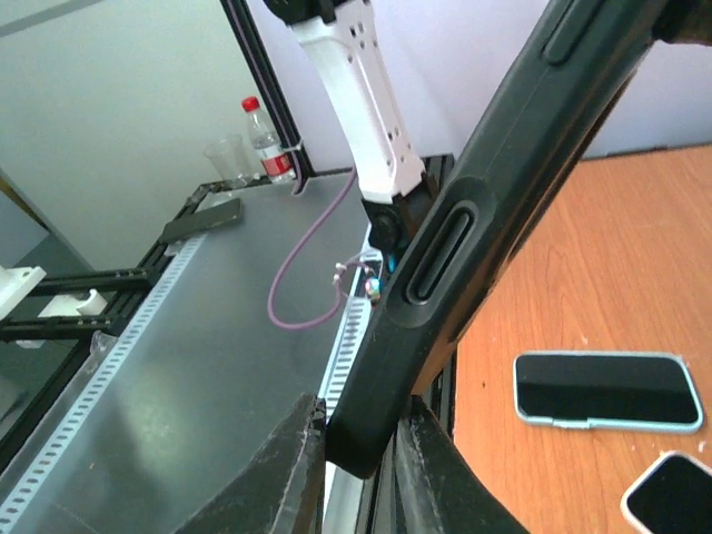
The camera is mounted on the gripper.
The phone case at [547, 422] appears at a camera distance of 41 cm.
The left-right offset of the phone case at [547, 422] with respect to the end effector is 18 cm right.
For pointing at the phone case at [547, 422], the required shift in the wrist image is down.
